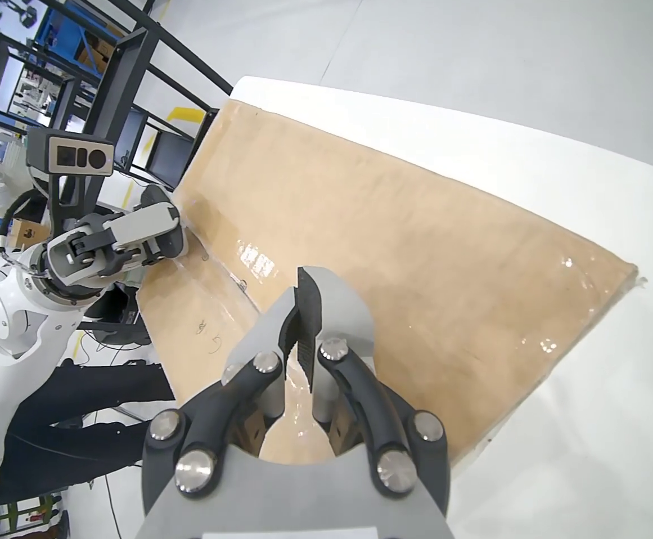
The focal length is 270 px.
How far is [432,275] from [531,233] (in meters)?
0.042

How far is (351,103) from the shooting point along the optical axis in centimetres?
37.4

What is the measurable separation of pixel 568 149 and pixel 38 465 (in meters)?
1.141

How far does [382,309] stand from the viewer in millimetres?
134

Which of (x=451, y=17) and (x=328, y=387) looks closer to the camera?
(x=328, y=387)

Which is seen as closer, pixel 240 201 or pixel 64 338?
pixel 240 201

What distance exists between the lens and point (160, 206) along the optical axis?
0.653 feet

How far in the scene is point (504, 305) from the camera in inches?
4.38

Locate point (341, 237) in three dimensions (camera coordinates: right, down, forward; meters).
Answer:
(0.007, -0.016, 0.156)

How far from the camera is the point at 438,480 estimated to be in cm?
6.1

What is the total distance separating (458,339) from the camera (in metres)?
0.116

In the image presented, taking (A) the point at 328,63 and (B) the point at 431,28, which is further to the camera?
(A) the point at 328,63

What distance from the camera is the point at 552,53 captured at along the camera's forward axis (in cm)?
78.9

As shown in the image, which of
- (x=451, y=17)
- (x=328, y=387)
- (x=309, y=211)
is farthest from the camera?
(x=451, y=17)

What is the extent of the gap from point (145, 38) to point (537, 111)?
3.425ft

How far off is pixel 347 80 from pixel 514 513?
1.444 metres

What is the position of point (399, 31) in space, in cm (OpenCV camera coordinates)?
(30.2, -98.3, 111.2)

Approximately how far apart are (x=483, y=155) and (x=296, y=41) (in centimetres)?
168.8

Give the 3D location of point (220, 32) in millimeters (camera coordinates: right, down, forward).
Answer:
(-834, -1869, 2032)

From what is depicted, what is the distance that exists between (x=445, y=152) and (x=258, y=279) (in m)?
0.253

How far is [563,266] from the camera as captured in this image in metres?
0.103

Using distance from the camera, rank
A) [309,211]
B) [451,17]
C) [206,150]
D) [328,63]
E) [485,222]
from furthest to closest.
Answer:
[328,63] → [451,17] → [206,150] → [309,211] → [485,222]

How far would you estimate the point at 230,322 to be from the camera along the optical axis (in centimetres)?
19.7
